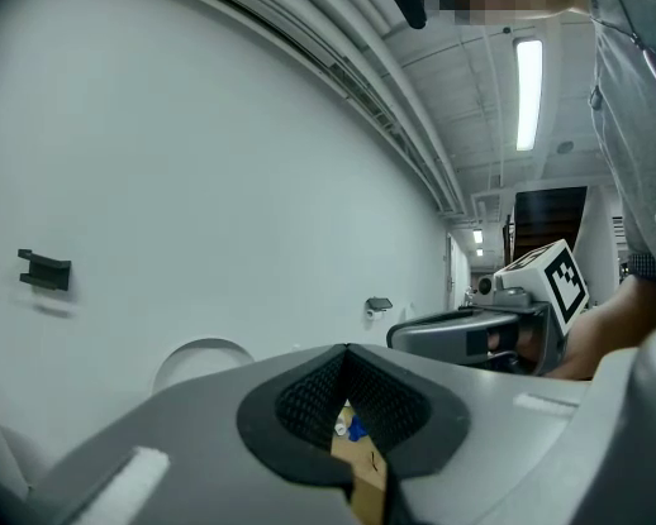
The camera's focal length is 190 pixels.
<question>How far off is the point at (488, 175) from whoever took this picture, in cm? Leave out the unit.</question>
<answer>209.8</answer>
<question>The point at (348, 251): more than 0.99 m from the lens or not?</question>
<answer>yes</answer>
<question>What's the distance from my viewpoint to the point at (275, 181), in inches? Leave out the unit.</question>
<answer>34.8</answer>
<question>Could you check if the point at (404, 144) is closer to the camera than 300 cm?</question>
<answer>yes</answer>
